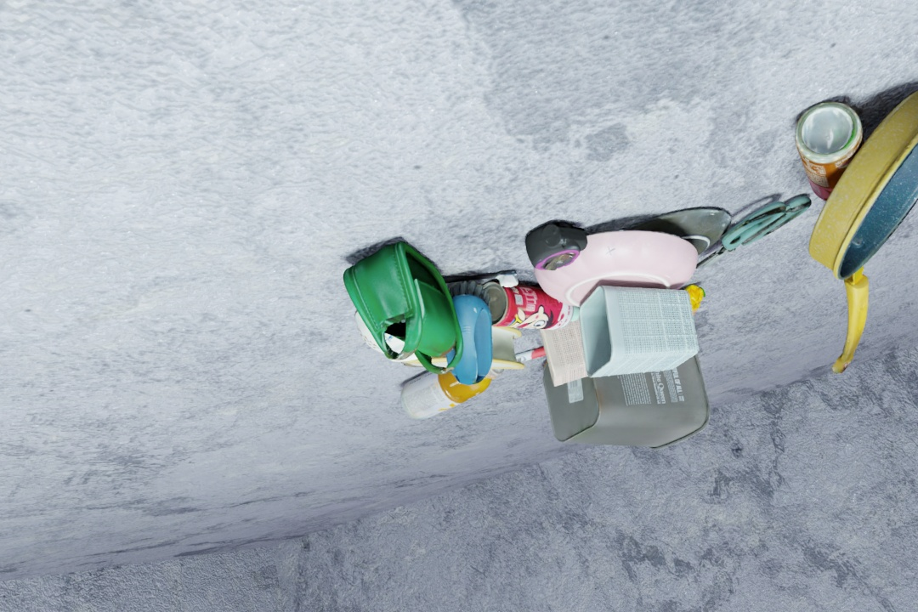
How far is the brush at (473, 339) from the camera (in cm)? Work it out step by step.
Edges: (471, 282), (473, 384)
Physical span parallel to the image plane ≈ 11.6 cm
Apparent span = √((473 - 471)² + (384 - 282)²) = 102 px
Focal length ≈ 780 px
Depth = focal length · physical span / apparent span = 780 · 11.6 / 102 = 88.7 cm
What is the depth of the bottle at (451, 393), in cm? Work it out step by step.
Edges: (405, 413), (492, 376)
Physical span parallel to the image plane ≈ 14.8 cm
Apparent span = √((492 - 405)² + (413 - 376)²) = 95 px
Depth = focal length · physical span / apparent span = 780 · 14.8 / 95 = 121.5 cm
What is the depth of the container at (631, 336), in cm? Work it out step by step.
Edges: (581, 331), (696, 331)
Physical span parallel to the image plane ≈ 13.3 cm
Apparent span = 696 - 581 = 115 px
Depth = focal length · physical span / apparent span = 780 · 13.3 / 115 = 90.2 cm
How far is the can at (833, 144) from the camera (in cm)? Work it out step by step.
Edges: (826, 101), (826, 199)
Physical span parallel to the image plane ≈ 9.6 cm
Apparent span = 199 - 101 = 98 px
Depth = focal length · physical span / apparent span = 780 · 9.6 / 98 = 76.4 cm
